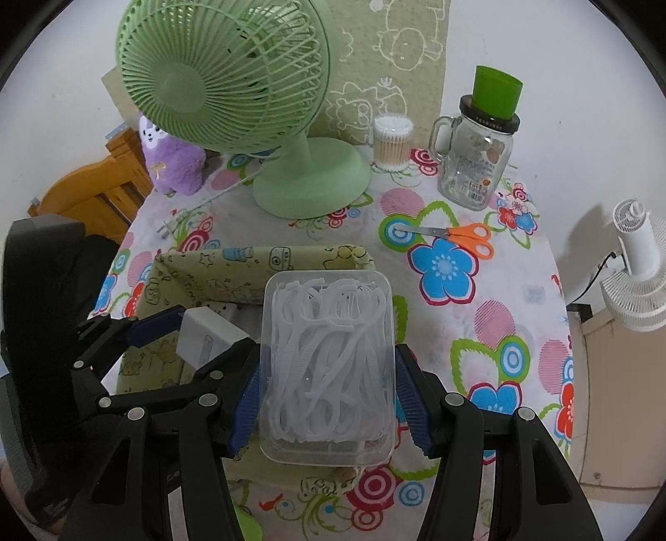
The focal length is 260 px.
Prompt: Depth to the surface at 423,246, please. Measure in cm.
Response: 28.0

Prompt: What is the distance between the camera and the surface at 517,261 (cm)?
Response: 25.7

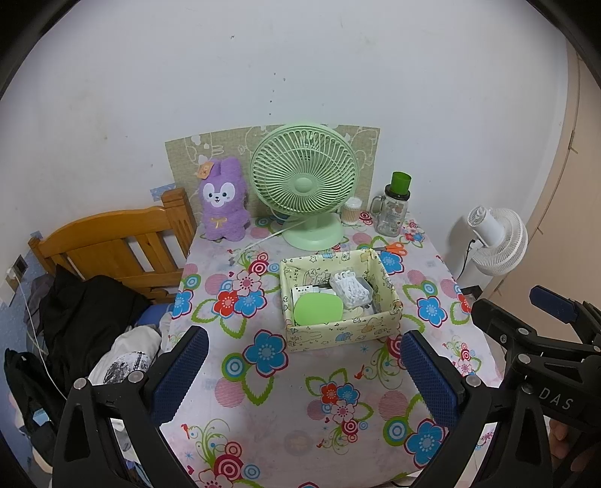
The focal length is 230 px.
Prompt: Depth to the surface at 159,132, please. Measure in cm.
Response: 45.9

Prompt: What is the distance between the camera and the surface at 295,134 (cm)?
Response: 35.8

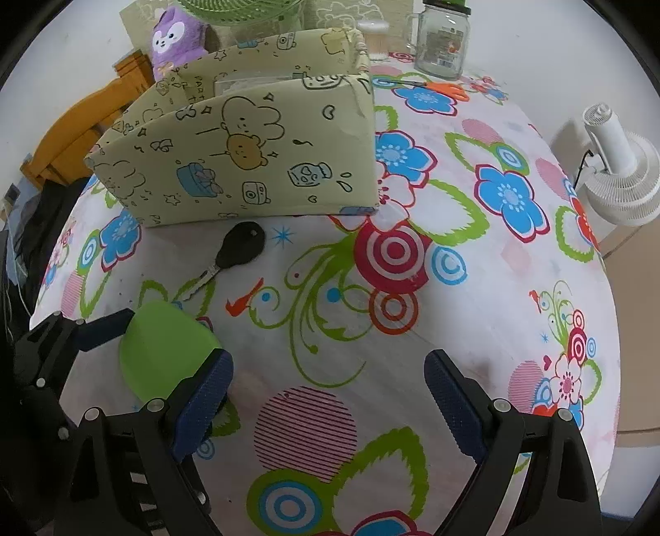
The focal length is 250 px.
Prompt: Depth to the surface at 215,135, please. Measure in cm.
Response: 10.2

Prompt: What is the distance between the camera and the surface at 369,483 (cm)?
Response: 10.6

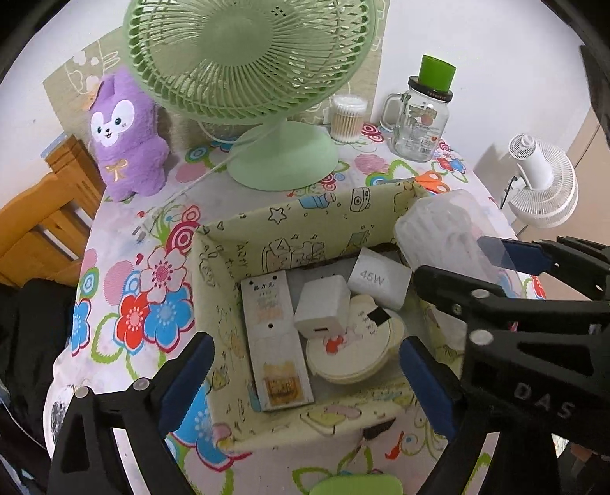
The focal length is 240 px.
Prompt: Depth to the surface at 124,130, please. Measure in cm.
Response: 23.6

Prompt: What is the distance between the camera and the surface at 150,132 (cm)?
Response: 26.8

